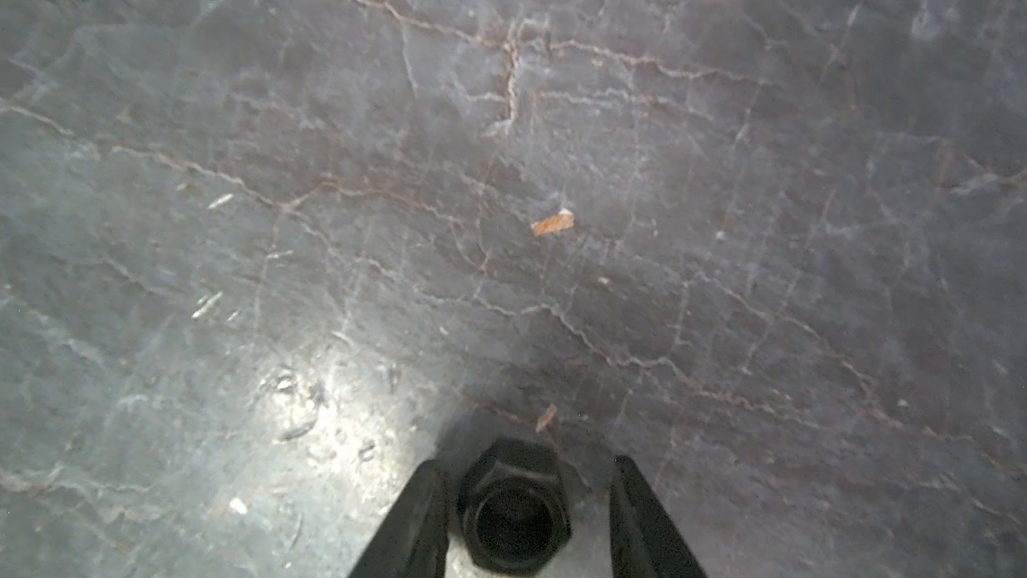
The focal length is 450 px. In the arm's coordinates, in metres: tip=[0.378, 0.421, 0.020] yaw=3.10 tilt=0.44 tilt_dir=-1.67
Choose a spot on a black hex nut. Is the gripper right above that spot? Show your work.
Black hex nut: pixel (515, 508)
Spot straight below the gripper: (532, 495)
Error right in the image ≈ -0.004 m
Error up in the image ≈ -0.002 m
Image right, in the arm's axes = (cos(yaw), sin(yaw)) = (cos(3.10), sin(3.10)) = (-0.999, 0.042)
Image up, in the arm's axes = (-sin(yaw), cos(yaw)) = (-0.042, -0.999)
Move = error right × image right + error up × image up = -0.004 × (-0.999, 0.042) + (-0.002) × (-0.042, -0.999) = (0.004, 0.002) m
Goal = tip + move = (0.378, 0.421) + (0.004, 0.002) = (0.382, 0.423) m
Distance to move = √(0.004² + 0.002²) = 0.004 m
Lined up (within 0.02 m)? 0.004 < 0.02, so yes
